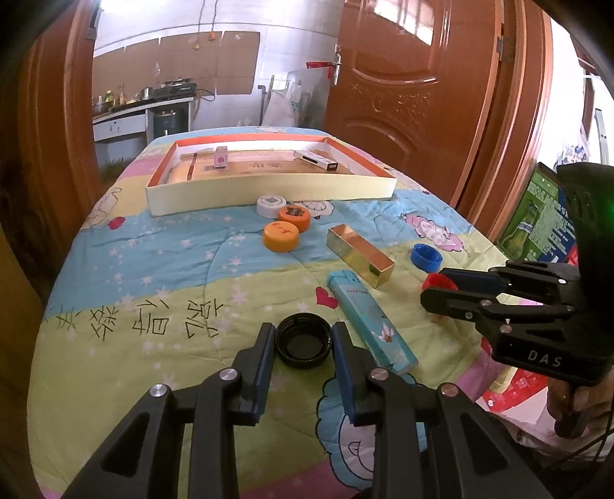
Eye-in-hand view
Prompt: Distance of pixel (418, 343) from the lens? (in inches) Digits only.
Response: 5.4

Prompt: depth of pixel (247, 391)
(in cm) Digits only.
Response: 7.3

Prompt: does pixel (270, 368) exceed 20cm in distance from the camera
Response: No.

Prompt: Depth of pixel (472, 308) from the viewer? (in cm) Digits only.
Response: 11.5

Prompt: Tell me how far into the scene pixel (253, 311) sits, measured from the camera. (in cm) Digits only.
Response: 14.2

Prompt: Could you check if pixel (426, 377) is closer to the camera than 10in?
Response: Yes.

